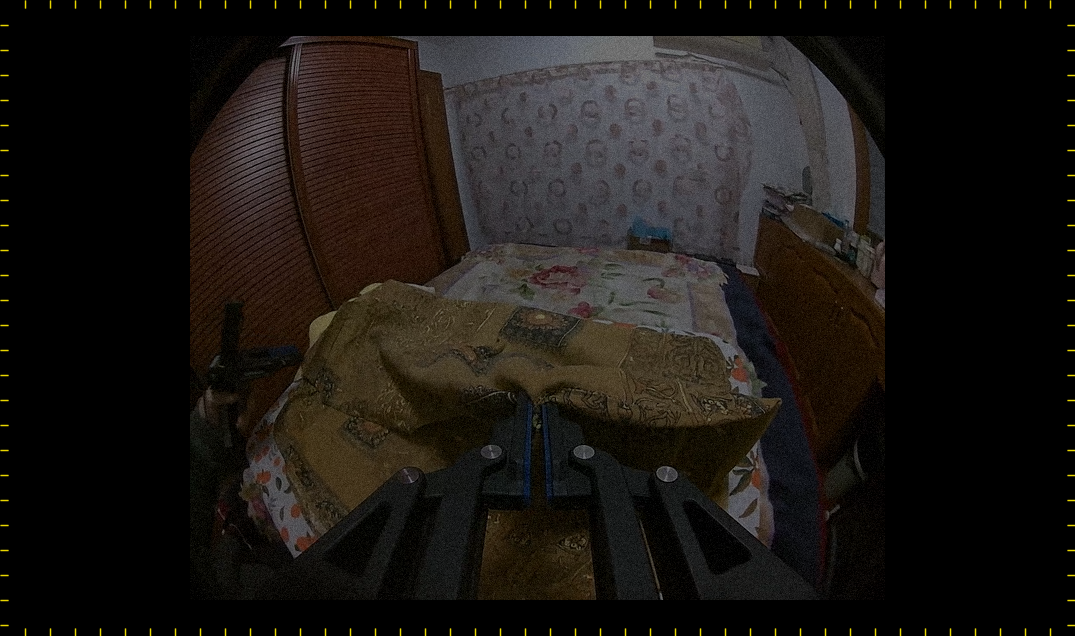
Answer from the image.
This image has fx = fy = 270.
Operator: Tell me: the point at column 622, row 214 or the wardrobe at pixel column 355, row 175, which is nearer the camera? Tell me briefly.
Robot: The wardrobe at pixel column 355, row 175, it seems.
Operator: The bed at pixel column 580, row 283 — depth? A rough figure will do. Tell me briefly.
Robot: 43 inches.
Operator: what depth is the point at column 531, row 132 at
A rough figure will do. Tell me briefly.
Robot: About 64 inches.
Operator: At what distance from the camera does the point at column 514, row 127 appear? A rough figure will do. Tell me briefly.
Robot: 64 inches.
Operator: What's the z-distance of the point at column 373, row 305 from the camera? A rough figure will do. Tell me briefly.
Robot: Depth: 15 inches.
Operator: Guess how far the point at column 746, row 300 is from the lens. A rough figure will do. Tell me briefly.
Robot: That's 34 inches.
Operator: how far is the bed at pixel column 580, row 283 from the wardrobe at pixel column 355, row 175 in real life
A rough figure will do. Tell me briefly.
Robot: Somewhere around 41 inches.
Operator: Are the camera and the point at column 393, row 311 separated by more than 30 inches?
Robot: no
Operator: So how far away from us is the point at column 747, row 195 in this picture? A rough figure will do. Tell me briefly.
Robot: That's 51 inches.
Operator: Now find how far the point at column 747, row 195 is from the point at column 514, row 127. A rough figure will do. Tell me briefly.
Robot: approx 71 inches
